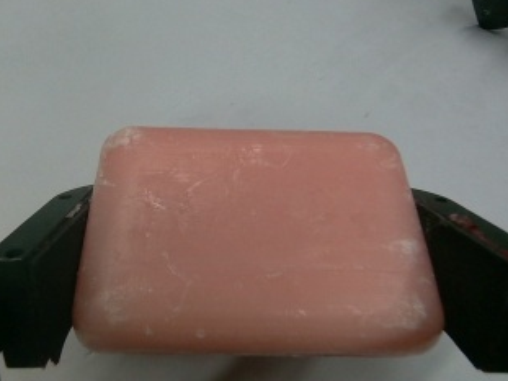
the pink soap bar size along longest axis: 7.3 cm
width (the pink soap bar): 5.0 cm
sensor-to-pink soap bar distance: 7.3 cm
